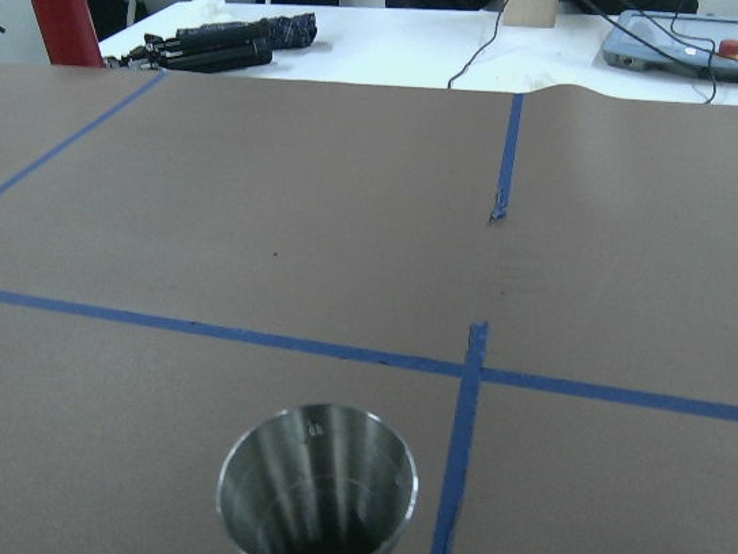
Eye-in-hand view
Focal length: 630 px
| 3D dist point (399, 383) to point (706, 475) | 0.147 m. |
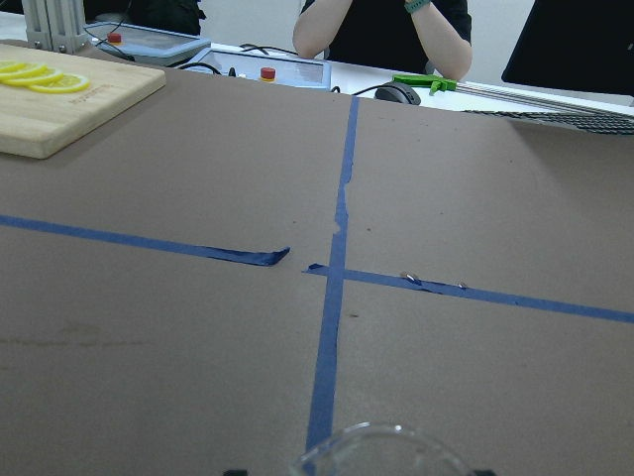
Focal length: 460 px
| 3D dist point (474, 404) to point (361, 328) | 0.067 m. |
